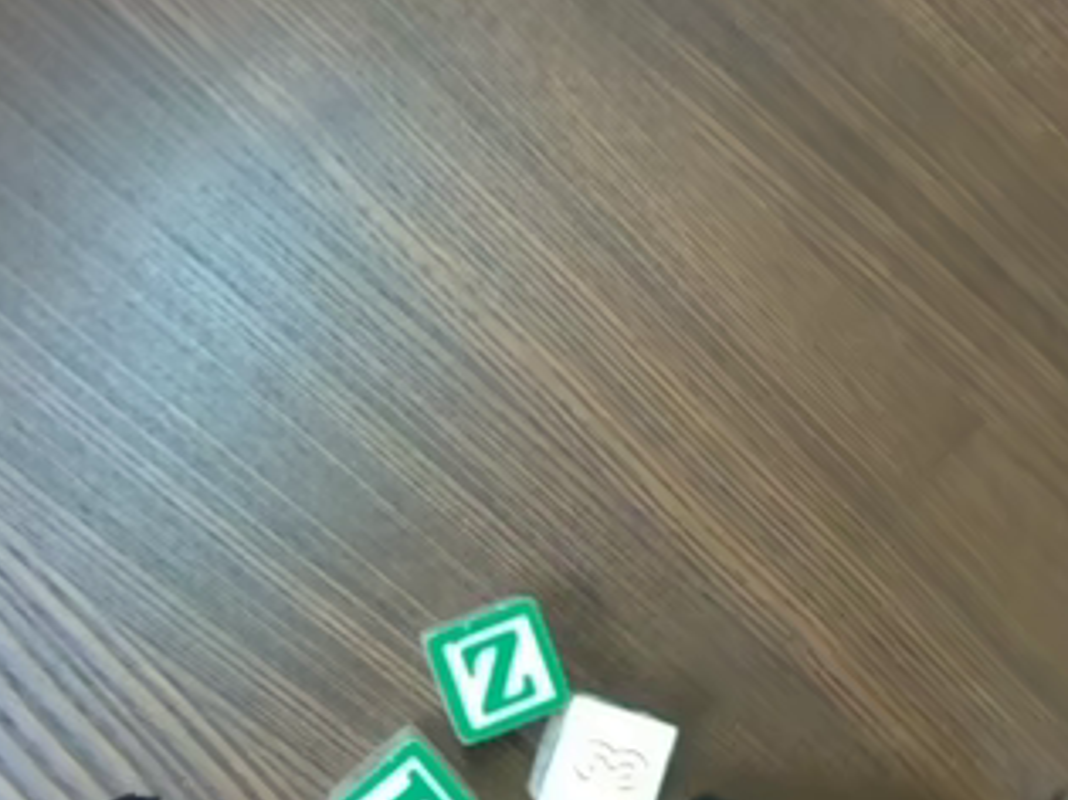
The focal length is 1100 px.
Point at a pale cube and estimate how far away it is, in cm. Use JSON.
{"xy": [605, 771], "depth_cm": 28.4}
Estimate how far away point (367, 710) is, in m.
0.299
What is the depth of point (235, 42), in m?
0.308
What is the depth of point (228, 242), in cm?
30.2
